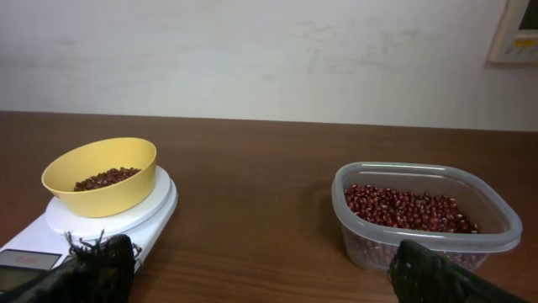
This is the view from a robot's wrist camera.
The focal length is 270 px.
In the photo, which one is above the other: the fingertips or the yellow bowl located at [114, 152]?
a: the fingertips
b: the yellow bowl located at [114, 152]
b
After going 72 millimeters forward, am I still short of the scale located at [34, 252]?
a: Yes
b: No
a
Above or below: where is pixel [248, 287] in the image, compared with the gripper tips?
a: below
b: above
a
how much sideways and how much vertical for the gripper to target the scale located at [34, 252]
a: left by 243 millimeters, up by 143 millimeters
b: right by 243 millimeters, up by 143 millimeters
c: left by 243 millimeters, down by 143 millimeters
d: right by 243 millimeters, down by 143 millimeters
c
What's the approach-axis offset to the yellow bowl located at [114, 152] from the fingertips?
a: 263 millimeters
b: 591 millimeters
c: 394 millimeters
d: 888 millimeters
a
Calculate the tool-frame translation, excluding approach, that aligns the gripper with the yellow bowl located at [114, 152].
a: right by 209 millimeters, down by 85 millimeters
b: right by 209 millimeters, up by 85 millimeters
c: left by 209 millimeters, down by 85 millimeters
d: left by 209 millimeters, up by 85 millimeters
c
